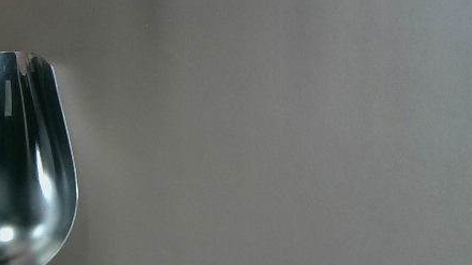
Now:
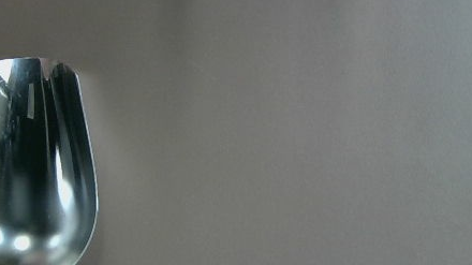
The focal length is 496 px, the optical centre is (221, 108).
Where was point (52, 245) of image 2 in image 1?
[35, 235]
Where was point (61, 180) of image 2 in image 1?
[42, 172]
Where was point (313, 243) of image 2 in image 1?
[296, 223]
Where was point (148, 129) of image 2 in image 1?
[127, 117]
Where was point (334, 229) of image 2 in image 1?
[316, 208]
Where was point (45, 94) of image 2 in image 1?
[22, 89]
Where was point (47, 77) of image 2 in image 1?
[24, 72]
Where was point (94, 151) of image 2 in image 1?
[75, 142]
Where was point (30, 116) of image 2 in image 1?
[8, 111]
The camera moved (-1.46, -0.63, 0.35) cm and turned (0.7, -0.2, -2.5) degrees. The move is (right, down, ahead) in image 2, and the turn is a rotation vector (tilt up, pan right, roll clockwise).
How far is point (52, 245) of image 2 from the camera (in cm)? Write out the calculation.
Same point in image 1: (35, 235)
Lens distortion: small
Without the rotation = (35, 235) rotated by (-0.7, 0.2, 2.5) degrees = (31, 233)
Disparity in x = 31 − 52 = -21 px
Pixels from centre = 31 − 221 = -190 px
Depth = (focal length × move right − pixels from centre × move ahead) / disparity = (496 × (-1.46) − (-190) × 0.35) / (-21) = (-724.16 − (-66.5)) / (-21) = -657.66 / (-21) = 31.3 cm
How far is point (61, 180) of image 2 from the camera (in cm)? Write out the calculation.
Same point in image 1: (42, 172)
Lens distortion: small
Without the rotation = (42, 172) rotated by (-0.7, 0.2, 2.5) degrees = (41, 170)
Disparity in x = 41 − 61 = -20 px
Pixels from centre = 41 − 221 = -180 px
Depth = (focal length × move right − pixels from centre × move ahead) / disparity = (496 × (-1.46) − (-180) × 0.35) / (-20) = (-724.16 − (-63)) / (-20) = -661.16 / (-20) = 33.1 cm
